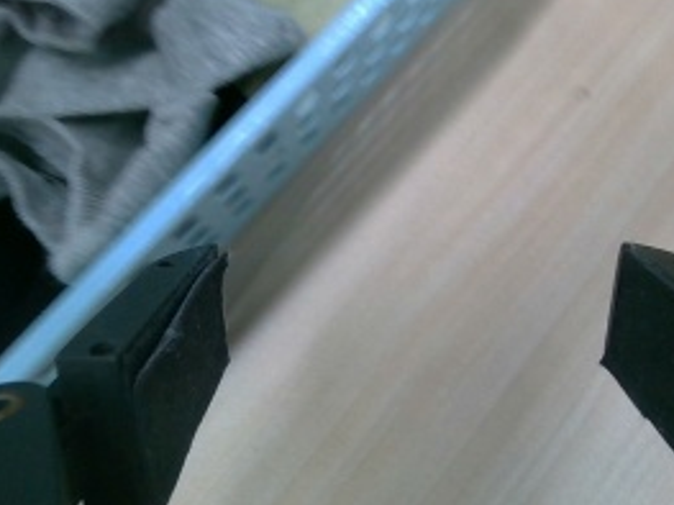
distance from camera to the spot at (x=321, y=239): 19.6 cm
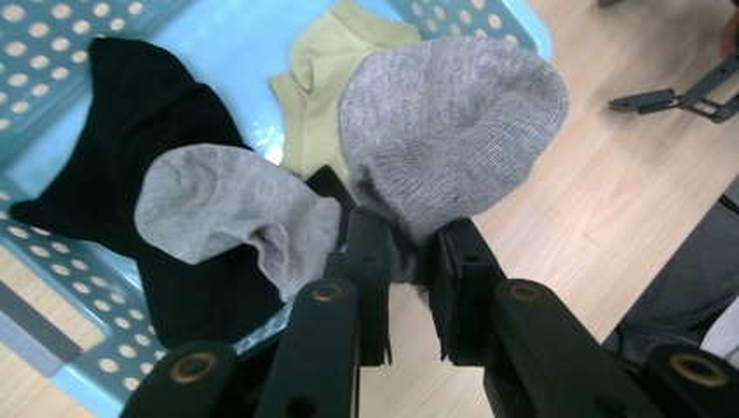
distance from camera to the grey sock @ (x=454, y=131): 10.2 cm
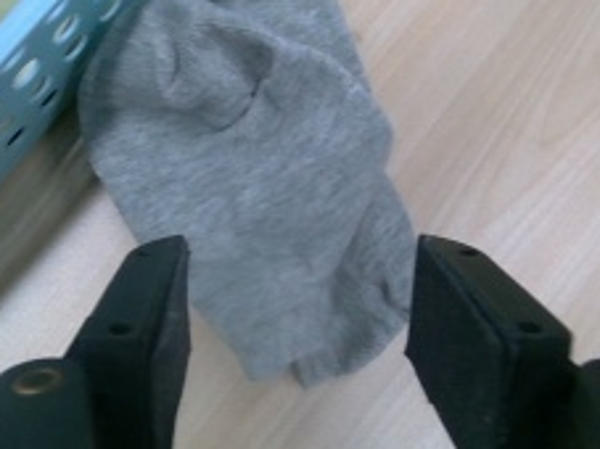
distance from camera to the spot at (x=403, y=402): 21.1 cm
